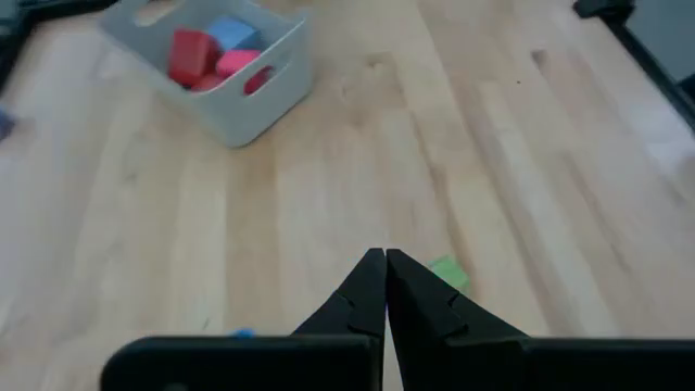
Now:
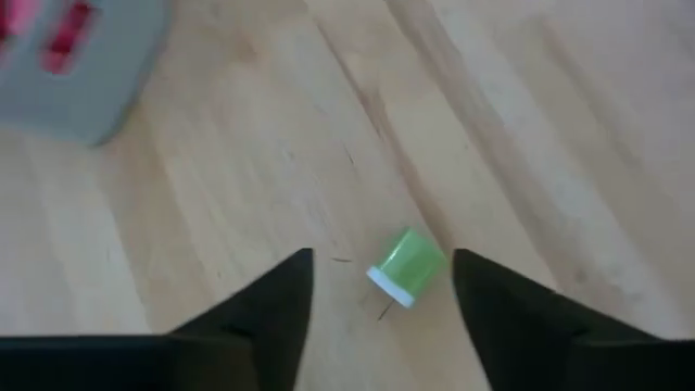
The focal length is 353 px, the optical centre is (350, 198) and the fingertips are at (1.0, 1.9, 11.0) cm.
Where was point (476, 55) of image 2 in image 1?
[520, 166]
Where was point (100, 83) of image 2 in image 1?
[259, 111]
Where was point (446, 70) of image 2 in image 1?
[496, 170]
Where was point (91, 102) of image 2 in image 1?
[248, 120]
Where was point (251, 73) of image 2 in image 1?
[357, 135]
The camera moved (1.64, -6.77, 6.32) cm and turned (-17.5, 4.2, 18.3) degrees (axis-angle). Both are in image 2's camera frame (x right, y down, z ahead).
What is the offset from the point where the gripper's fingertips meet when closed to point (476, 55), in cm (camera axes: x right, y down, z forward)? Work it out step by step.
In image 1: (520, 166)
Lens distortion: small
Corrected for the turn = (520, 166) rotated by (17.5, -4.2, -18.3) degrees = (467, 2)
Disparity in y = 2 − 55 = -53 px
Pixels from centre = 2 − 198 = -196 px
Depth = (focal length × move down − pixels from centre × move ahead) / disparity = (353 × (-6.77) − (-196) × 6.32) / (-53) = (-2389.81 − (-1238.72)) / (-53) = -1151.09 / (-53) = 21.7 cm
Right of the camera = (x − centre x) × depth / focal length = (476 − 350) × 21.7 / 353 = 7.7 cm
Down from the camera = (y − centre y) × depth / focal length = (55 − 198) × 21.7 / 353 = -8.8 cm
Offset = (right, down, depth) − fingertips = (7.7, -8.8, 21.7) − (1.0, 1.9, 11.0) = (6.7, -10.7, 10.7) cm
Between the fingers? no
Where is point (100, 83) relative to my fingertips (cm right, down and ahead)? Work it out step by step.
In image 1: (259, 111)
Lens distortion: small
Corrected for the turn = (259, 111) rotated by (17.5, -4.2, -18.3) degrees = (173, 26)
Disparity in x = 173 − 100 = 73 px
Pixels from centre = 173 − 350 = -177 px
Depth = (focal length × move right − pixels from centre × move ahead) / disparity = (353 × 1.64 − (-177) × 6.32) / 73 = (578.92 − (-1118.64)) / 73 = 1697.56 / 73 = 23.3 cm
Right of the camera ≈ -16.8 cm
Down from the camera ≈ -7.8 cm
Offset = (right, down, depth) − fingertips = (-16.8, -7.8, 23.3) − (1.0, 1.9, 11.0) = (-17.8, -9.7, 12.3) cm
Between the fingers? no
